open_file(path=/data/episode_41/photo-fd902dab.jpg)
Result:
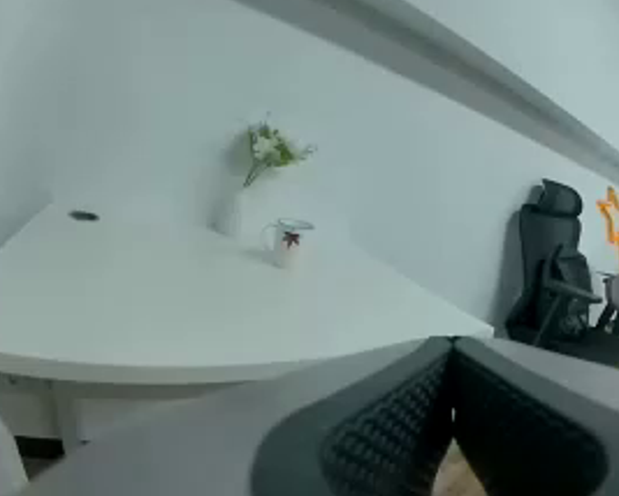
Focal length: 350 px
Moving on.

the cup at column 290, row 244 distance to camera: 749 mm
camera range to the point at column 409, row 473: 93 mm
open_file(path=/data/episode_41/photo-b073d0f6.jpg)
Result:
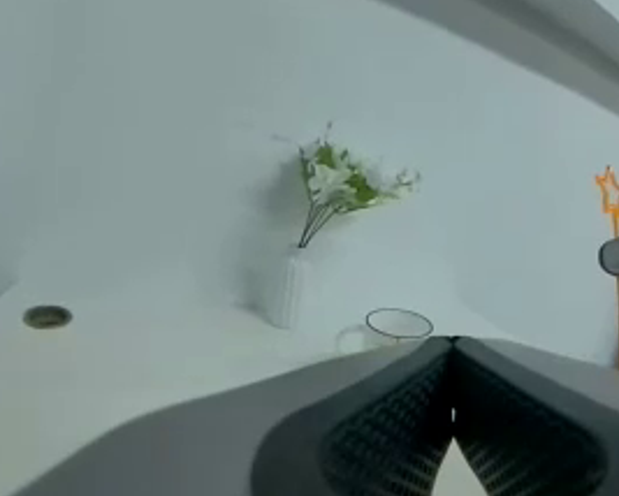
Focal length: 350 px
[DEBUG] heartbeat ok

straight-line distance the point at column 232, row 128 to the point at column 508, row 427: 548 mm
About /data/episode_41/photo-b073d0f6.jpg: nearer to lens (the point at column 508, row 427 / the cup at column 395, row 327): the point at column 508, row 427
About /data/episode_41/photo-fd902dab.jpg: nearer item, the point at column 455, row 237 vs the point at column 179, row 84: the point at column 179, row 84
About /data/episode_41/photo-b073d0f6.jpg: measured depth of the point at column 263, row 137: 559 mm
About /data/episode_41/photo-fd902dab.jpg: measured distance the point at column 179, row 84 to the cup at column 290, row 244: 475 mm
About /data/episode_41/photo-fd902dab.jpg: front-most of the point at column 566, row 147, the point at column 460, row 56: the point at column 460, row 56
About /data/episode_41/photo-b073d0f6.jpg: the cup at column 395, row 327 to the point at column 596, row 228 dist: 857 mm
